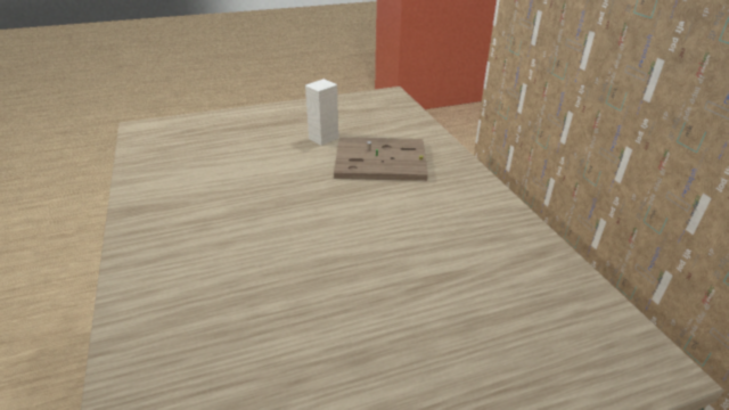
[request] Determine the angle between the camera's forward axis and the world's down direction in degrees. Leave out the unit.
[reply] 55
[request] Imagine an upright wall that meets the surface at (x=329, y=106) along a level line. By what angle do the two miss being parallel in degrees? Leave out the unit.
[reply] 0
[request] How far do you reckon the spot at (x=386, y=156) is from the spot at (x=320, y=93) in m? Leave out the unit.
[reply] 0.202
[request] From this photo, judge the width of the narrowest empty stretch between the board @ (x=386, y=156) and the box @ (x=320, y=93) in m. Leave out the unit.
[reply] 0.018
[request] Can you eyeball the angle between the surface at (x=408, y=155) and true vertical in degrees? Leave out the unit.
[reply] 88
